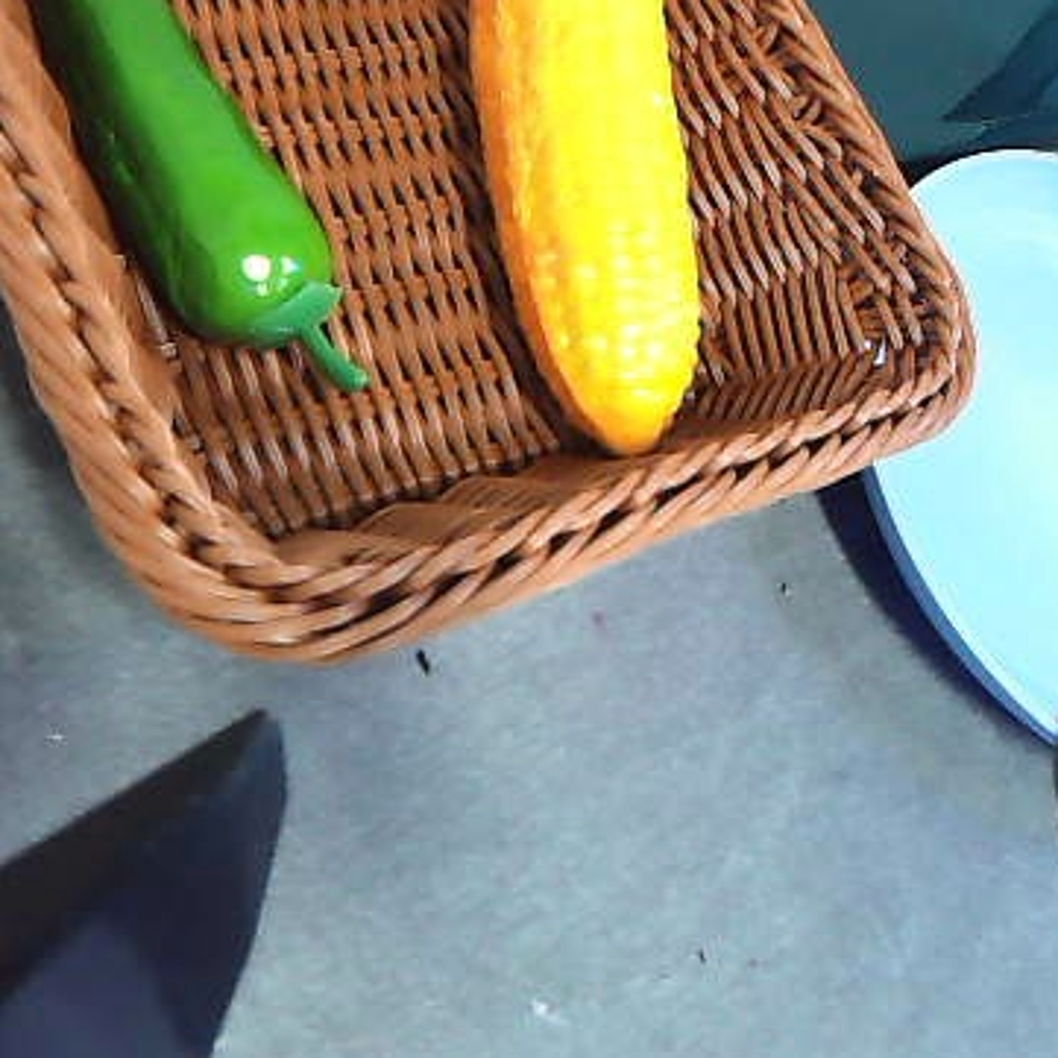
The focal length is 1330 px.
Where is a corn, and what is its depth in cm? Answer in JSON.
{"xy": [587, 156], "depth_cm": 28.8}
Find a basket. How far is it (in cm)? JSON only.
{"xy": [71, 276], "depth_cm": 21.6}
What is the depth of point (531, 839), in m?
0.28
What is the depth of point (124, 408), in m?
0.21
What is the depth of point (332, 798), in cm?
26.3
